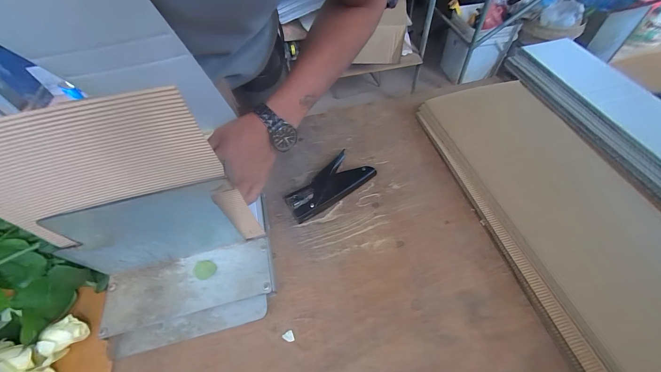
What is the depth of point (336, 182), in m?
0.457
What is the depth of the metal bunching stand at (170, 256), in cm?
32.0
